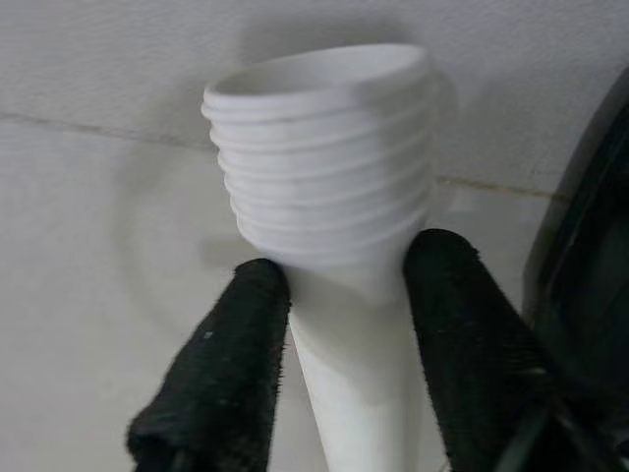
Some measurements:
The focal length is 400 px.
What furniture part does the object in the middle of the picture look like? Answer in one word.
Leg
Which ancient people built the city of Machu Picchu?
The Inca
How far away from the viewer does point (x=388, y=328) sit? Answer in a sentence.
The distance between the lens and point (x=388, y=328) is 0.10 meters.
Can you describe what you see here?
Two black gripper fingers are around a white, tapered piece with a ridged, screw-like end, above a pale surface with a thin seam, and a dark object is at the right edge.
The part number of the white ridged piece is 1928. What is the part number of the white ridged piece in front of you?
1928
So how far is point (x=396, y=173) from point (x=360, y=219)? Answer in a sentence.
The distance from point (x=396, y=173) to point (x=360, y=219) is 0.01 meters.
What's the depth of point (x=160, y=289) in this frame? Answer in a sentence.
The distance from the camera to point (x=160, y=289) is 0.16 meters.
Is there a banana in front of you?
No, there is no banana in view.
